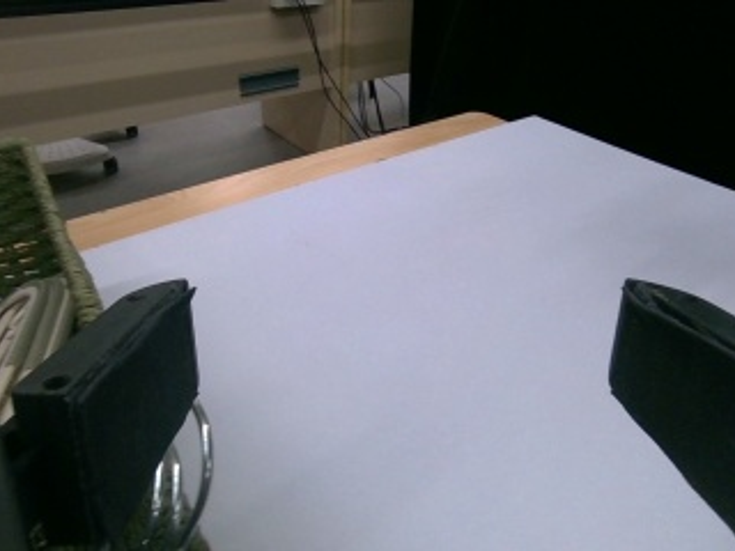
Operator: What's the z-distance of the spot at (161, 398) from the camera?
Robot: 3.0 inches.
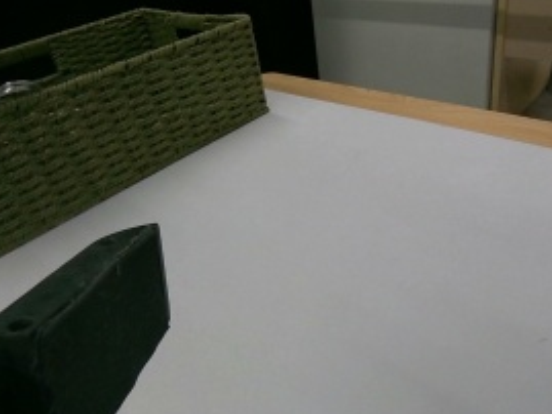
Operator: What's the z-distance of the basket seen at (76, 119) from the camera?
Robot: 17.5 inches.
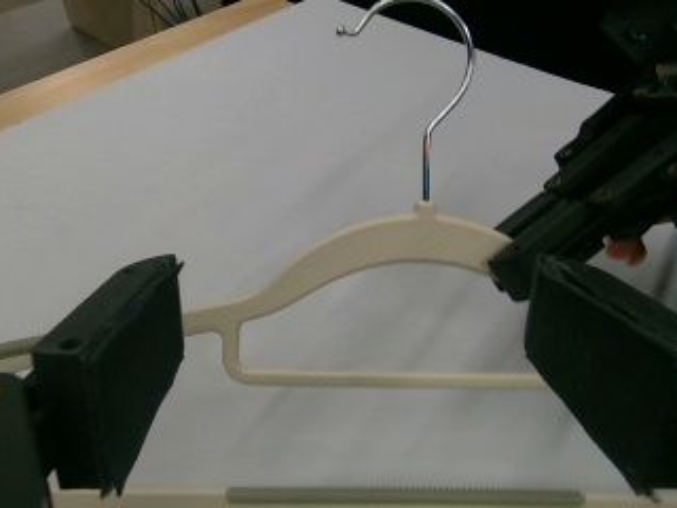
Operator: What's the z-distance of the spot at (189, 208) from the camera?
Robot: 12.3 inches.
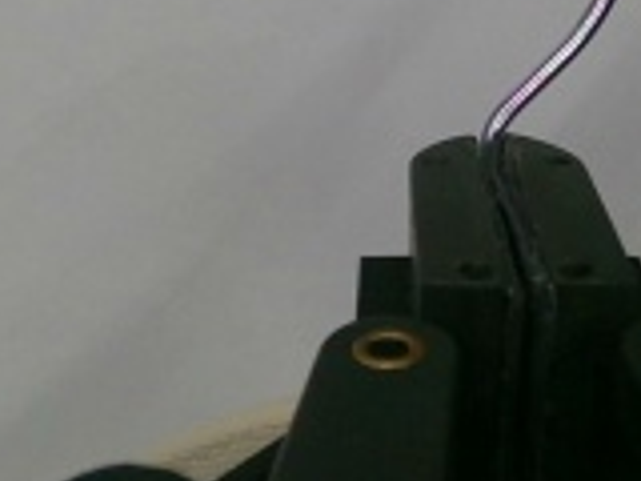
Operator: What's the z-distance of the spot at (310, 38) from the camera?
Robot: 9.2 inches.
